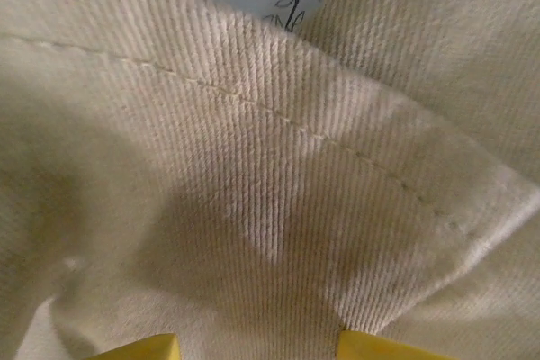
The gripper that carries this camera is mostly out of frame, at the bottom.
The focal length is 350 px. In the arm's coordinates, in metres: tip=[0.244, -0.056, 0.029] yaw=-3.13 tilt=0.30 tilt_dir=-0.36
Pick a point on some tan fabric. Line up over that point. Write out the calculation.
Tan fabric: pixel (184, 170)
Spot straight below the gripper: (267, 329)
Offset right in the image ≈ -0.019 m
Offset up in the image ≈ 0.047 m
Image right, in the arm's axes = (cos(yaw), sin(yaw)) = (cos(-3.13), sin(-3.13)) = (-1.000, -0.012)
Image up, in the arm's axes = (-sin(yaw), cos(yaw)) = (0.012, -1.000)
Move = offset right × image right + offset up × image up = -0.019 × (-1.000, -0.012) + 0.047 × (0.012, -1.000) = (0.020, -0.047) m
Target = tip + move = (0.244, -0.056) + (0.020, -0.047) = (0.264, -0.103) m
Distance to move = √(0.020² + (-0.047)²) = 0.051 m
Lined up before the move (within 0.02 m)? 0.051 ≥ 0.02, so no
